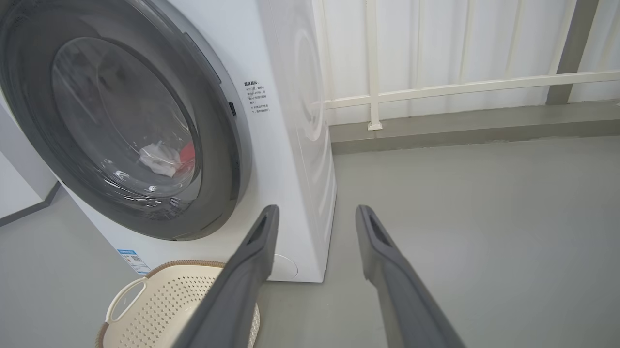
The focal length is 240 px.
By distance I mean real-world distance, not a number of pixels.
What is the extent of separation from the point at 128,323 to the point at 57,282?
0.598 m

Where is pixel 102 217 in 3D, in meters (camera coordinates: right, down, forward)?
(-0.529, 0.059, 0.602)

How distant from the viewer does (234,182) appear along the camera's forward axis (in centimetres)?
39.4

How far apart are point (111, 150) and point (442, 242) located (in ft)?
2.883

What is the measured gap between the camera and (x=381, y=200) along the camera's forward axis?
0.884 m

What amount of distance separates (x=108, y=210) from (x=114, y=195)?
45 millimetres

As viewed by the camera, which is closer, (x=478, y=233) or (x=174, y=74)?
(x=174, y=74)

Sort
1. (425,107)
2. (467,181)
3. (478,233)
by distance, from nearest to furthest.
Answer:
(478,233) < (467,181) < (425,107)

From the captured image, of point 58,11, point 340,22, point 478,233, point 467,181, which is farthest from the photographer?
point 340,22

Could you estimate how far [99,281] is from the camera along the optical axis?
793 mm

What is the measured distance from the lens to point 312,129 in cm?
56.7

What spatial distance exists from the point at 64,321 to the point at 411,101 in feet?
5.589

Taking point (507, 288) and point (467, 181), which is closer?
point (507, 288)

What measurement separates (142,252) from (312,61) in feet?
2.274

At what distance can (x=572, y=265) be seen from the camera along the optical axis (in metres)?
0.535

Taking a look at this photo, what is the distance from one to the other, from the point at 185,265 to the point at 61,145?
365 mm

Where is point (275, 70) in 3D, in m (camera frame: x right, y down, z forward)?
(-0.047, -0.181, 0.345)

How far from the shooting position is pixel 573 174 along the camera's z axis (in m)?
0.798

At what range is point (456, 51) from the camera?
3.507ft

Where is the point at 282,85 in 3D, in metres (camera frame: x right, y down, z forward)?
(-0.040, -0.171, 0.372)

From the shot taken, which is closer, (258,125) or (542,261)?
(258,125)

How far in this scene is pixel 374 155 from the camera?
1.200 metres

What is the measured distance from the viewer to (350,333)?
0.518 meters
